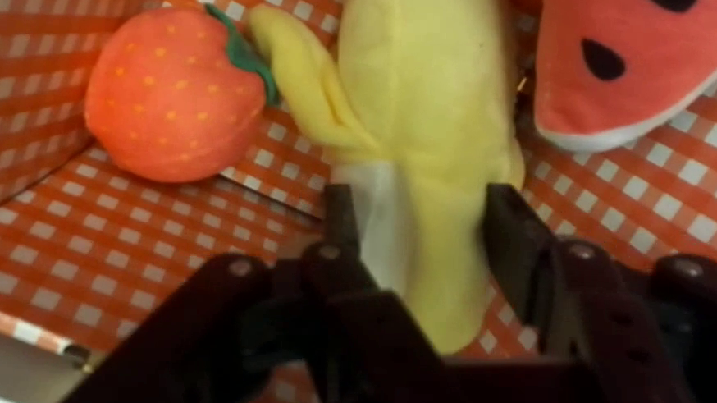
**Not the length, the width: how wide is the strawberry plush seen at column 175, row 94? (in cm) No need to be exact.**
5 centimetres

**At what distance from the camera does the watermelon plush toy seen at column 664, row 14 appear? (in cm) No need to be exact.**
13 centimetres

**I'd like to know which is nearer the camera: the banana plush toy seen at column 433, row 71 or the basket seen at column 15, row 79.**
the basket

